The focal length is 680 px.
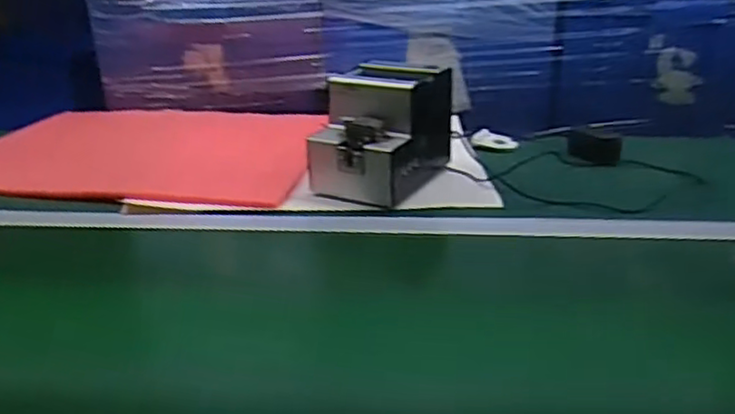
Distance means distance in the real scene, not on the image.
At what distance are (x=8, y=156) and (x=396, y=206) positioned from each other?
619 millimetres

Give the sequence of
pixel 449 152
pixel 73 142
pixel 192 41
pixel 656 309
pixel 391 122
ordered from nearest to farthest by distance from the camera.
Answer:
1. pixel 391 122
2. pixel 449 152
3. pixel 73 142
4. pixel 192 41
5. pixel 656 309

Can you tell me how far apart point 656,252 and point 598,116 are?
1.058ft

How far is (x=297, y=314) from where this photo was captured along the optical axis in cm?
124.4

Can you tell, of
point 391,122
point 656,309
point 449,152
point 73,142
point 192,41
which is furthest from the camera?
point 656,309

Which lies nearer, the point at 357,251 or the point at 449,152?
the point at 449,152

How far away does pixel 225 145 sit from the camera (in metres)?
1.170

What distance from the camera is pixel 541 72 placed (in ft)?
3.912

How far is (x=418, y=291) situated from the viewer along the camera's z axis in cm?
121.3

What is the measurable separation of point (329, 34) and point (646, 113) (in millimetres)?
580

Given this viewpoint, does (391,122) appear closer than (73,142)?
Yes

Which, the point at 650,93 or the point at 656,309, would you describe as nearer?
the point at 650,93

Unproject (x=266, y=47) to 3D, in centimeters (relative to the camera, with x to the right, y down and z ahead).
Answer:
(-18.2, -28.6, 121.5)

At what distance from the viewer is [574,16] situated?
1156 mm

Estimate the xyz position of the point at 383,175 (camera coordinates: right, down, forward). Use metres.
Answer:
(0.020, -0.039, 0.833)

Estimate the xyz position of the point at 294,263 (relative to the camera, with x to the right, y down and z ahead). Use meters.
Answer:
(-0.135, 0.105, 1.253)

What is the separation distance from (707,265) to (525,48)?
1.796 feet

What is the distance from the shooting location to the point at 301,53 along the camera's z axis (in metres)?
1.205

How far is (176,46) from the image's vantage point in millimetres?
1221

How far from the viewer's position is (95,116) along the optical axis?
44.60 inches

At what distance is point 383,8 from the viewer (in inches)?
46.28

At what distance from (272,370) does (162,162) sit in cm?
41.8

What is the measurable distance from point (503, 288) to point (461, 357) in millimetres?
141
